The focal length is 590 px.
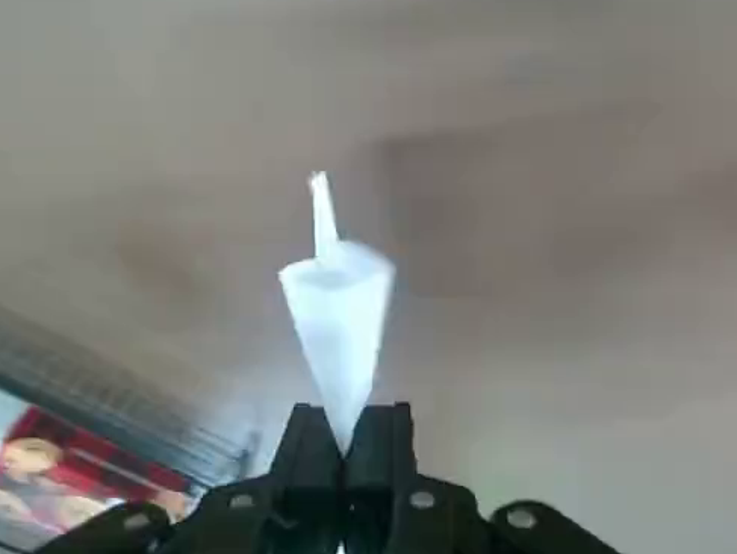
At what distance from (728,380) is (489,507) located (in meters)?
0.229

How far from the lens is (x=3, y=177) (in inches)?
14.62

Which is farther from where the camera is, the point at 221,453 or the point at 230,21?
the point at 221,453

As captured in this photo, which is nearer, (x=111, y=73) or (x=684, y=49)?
(x=684, y=49)

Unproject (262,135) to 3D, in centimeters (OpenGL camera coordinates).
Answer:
(-6.2, 8.4, -34.4)

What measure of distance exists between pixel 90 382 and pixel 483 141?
1.151 feet

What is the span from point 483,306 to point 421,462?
170mm

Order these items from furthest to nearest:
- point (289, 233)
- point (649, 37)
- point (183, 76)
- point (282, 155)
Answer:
point (289, 233)
point (282, 155)
point (183, 76)
point (649, 37)

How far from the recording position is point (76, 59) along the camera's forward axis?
32.6cm

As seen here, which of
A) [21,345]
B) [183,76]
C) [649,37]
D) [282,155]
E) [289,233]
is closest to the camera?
[649,37]

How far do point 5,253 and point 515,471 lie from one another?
42.5 centimetres

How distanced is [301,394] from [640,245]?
269 mm

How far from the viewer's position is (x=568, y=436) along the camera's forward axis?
0.471 m

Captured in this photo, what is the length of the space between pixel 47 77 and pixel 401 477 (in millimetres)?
327

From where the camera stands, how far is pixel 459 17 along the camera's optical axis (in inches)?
11.80

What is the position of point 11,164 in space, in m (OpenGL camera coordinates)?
(-0.222, 0.070, -0.365)

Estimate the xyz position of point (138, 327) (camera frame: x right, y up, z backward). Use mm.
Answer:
(-168, -37, -435)

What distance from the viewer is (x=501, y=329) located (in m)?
0.415

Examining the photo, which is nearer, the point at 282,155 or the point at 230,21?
the point at 230,21

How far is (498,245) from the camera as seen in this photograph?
0.376m

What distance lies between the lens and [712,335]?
1.327 ft

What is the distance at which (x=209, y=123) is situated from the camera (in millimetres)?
342

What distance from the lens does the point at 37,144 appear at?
0.357 meters
